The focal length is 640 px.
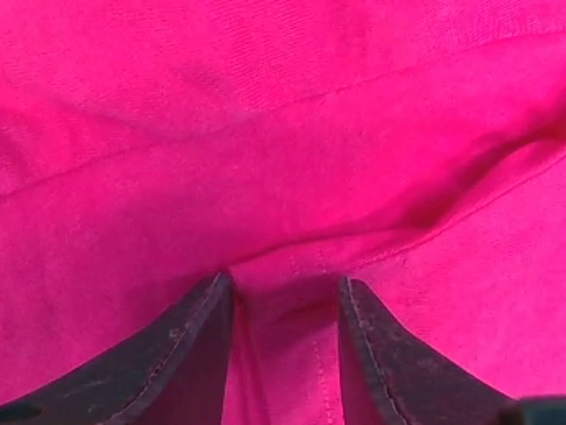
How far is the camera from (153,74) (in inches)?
4.81

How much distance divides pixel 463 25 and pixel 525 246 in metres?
0.066

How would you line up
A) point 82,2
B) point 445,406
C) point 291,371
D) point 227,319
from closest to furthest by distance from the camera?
1. point 445,406
2. point 82,2
3. point 227,319
4. point 291,371

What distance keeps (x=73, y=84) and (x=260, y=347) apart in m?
0.075

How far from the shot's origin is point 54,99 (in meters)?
0.122

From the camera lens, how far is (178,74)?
0.123 m

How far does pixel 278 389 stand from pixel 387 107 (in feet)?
0.245

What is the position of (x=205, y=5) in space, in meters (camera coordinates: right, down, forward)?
(-0.014, -0.039, 0.122)

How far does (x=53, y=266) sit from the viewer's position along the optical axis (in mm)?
136

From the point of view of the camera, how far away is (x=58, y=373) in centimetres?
14.5

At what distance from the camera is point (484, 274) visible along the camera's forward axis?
17.3cm

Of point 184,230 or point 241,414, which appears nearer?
point 184,230

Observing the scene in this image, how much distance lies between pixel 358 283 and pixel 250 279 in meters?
0.028

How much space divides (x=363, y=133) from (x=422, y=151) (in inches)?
0.69

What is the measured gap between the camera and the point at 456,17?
13.9cm

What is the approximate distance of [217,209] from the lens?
0.144m

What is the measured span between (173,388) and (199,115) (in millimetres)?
58

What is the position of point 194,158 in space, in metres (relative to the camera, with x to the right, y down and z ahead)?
(-0.019, -0.011, 0.138)

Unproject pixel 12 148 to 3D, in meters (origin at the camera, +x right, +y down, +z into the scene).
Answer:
(-0.052, -0.012, 0.125)

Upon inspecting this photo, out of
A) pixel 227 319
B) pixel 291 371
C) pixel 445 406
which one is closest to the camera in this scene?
pixel 445 406

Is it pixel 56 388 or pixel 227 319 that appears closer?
pixel 56 388

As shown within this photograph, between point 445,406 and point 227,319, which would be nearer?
point 445,406

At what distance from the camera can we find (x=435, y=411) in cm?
7.2
